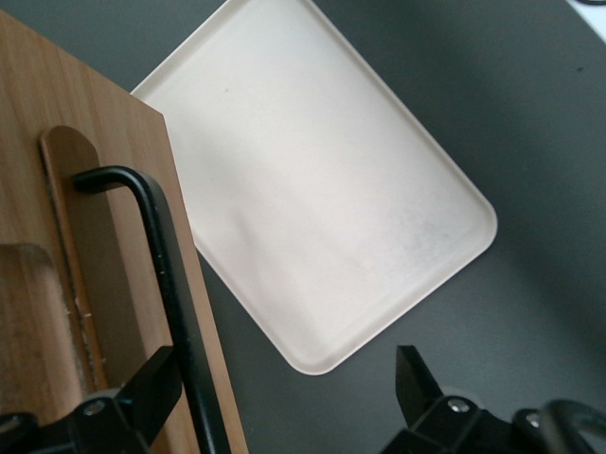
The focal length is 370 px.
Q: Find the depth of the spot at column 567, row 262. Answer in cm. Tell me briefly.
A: 37.2 centimetres or so.
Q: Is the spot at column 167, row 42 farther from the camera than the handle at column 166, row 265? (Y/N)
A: Y
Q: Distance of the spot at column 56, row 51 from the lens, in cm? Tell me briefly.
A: 17.1 centimetres from the camera.
